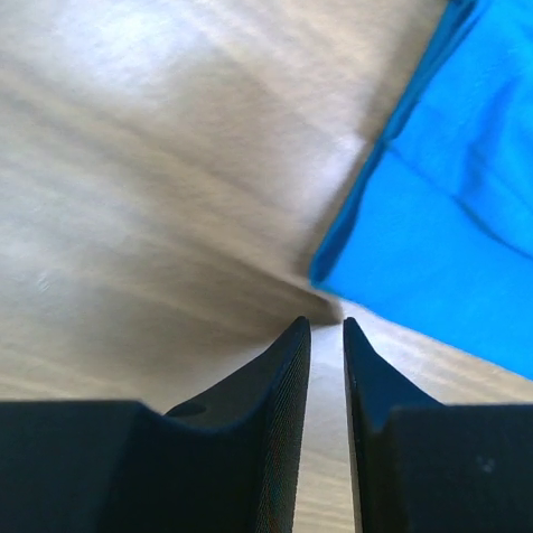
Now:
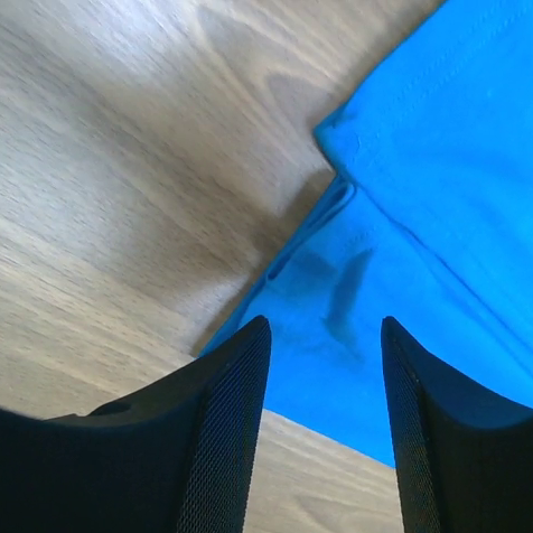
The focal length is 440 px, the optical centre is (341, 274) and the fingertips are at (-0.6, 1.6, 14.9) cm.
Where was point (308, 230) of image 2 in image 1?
[432, 66]
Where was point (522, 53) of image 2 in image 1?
out of view
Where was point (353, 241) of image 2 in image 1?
[490, 70]
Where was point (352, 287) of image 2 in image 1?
[491, 138]
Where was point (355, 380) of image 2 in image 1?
[504, 267]
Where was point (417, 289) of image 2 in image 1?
out of view
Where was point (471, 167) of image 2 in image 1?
out of view
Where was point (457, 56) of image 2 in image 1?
out of view
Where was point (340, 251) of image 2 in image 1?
[476, 86]
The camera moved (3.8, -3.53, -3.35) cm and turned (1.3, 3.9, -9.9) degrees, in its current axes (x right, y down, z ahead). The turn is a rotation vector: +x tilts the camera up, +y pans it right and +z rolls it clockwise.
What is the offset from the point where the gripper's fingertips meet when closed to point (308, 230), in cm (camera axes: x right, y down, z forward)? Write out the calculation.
Same point in image 1: (432, 66)
Lens distortion: small
Corrected for the turn = (432, 66) rotated by (-1.3, -3.9, 9.9) degrees = (433, 97)
Disparity in y = 97 - 230 = -133 px
Pixels from centre = 97 - 274 = -177 px
Depth = (focal length * move down - pixels from centre * move ahead) / disparity = (440 * (-3.53) - (-177) * (-3.35)) / (-133) = (-1553.2 - 592.95) / (-133) = -2146.15 / (-133) = 16.1 cm
Right of the camera = (x - centre x) * depth / focal length = (308 - 341) * 16.1 / 440 = -1.2 cm
Down from the camera = (y - centre y) * depth / focal length = (230 - 274) * 16.1 / 440 = -1.6 cm
From the fingertips = (right, down, depth) - fingertips = (-1.2, -1.6, 16.1) - (-0.6, 1.6, 14.9) = (-0.6, -3.2, 1.2) cm
Between the fingers? no
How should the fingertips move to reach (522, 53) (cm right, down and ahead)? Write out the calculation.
Same point in image 1: out of view, so can't triangulate
Estimated depth ~ 16.0 cm
Right of the camera = (x - centre x) * depth / focal length = (522 - 341) * 16.0 / 440 = 6.6 cm
Down from the camera = (y - centre y) * depth / focal length = (53 - 274) * 16.0 / 440 = -8.0 cm
From the fingertips = (right, down, depth) - fingertips = (6.6, -8.0, 16.0) - (-0.6, 1.6, 14.9) = (7.2, -9.6, 1.1) cm
Between the fingers? no
